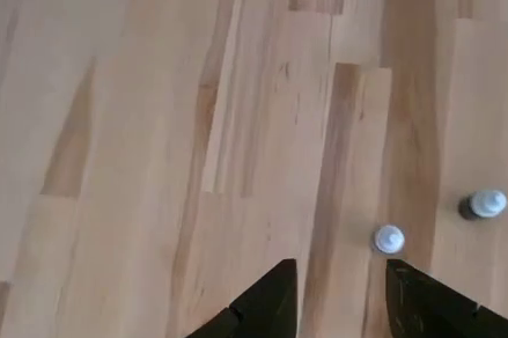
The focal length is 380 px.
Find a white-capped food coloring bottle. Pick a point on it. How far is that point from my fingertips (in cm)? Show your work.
Where the fingertips would meet: pixel (344, 273), depth ~ 10.9 cm
White-capped food coloring bottle: pixel (390, 239), depth ~ 23.3 cm
Forward = object depth - fingertip depth = 23.3 - 10.9 = 12.4 cm
Right of the fingertips ~ 4.0 cm
Down from the fingertips ~ 0.0 cm
Total distance = sqrt(forward**2 + right**2 + down**2) = sqrt(12.4**2 + 4.0**2 + 0.0**2) = 13.0 cm
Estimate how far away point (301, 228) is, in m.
0.276
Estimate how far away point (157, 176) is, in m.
0.285
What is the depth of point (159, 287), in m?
0.276
